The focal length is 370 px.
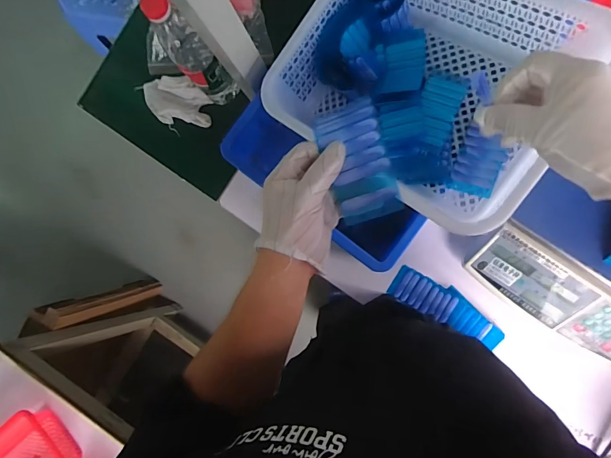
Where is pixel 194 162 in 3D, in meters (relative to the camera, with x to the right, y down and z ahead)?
(-0.202, -0.120, 0.707)

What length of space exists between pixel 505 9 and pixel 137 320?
124.7 cm

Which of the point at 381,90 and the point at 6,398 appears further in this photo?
the point at 6,398

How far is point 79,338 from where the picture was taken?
0.97 m

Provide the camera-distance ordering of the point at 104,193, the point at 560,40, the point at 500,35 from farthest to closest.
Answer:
the point at 104,193, the point at 500,35, the point at 560,40

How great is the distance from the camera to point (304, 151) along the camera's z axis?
329mm

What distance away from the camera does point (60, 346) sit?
2.958 ft

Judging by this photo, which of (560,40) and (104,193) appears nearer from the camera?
(560,40)

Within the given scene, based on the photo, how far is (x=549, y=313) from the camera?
531 millimetres

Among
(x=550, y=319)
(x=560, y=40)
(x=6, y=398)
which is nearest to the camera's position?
(x=560, y=40)

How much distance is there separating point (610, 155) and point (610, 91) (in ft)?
0.14

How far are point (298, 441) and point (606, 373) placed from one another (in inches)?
24.19

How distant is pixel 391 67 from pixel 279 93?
0.517 ft

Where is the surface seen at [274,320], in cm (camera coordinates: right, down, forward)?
(-2.9, 8.9, 35.7)

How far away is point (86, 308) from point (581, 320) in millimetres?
1164

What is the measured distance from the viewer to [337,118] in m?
0.33

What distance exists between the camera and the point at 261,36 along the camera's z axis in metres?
0.69

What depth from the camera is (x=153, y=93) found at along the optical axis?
0.73 meters

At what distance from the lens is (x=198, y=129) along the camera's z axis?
70.1cm

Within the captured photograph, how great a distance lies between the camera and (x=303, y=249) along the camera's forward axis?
307 millimetres

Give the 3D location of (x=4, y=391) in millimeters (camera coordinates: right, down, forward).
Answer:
(-600, 328, 758)

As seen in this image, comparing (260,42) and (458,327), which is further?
(260,42)

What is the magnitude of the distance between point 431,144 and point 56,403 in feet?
2.85
